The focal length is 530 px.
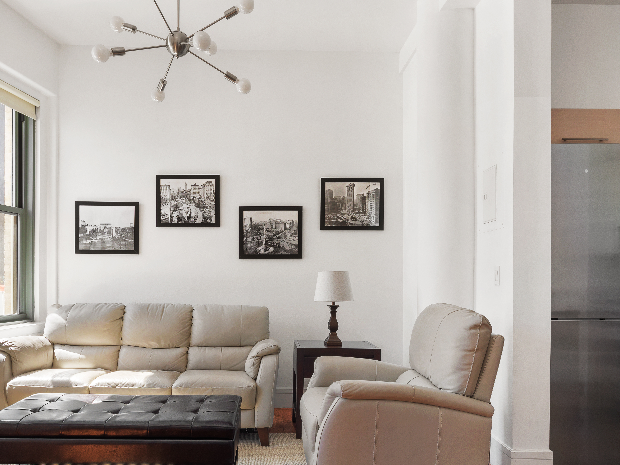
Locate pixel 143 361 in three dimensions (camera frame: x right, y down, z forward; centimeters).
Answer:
(-128, 99, 388)

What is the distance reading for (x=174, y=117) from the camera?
467cm

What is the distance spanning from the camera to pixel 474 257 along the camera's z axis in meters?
3.71

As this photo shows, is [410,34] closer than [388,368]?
No

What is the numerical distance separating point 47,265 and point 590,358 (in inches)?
163

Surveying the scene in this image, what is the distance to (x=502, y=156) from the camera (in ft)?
10.7

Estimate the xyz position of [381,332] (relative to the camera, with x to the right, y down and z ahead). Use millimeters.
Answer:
(626, 894, 4686)

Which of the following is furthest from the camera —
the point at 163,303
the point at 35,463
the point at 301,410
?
the point at 163,303

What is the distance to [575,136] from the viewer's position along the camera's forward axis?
11.5ft

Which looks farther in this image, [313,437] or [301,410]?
[301,410]

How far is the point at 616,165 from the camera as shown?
3258 mm

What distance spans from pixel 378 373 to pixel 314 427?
0.68 m

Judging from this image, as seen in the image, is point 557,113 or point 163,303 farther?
point 163,303

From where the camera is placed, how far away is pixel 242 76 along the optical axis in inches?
190

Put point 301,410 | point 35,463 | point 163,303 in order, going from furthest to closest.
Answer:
point 163,303 → point 301,410 → point 35,463

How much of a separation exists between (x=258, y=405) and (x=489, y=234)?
1.88 metres

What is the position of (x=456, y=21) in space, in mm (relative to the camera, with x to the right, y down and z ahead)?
(989, -1431, 3824)

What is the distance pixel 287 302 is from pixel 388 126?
1806 mm

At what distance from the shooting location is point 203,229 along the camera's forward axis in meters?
4.63

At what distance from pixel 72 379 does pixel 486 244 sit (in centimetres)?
289

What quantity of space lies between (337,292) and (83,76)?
2970mm

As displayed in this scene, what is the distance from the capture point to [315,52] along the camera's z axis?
4.84 meters

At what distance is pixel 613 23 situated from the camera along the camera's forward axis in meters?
3.99
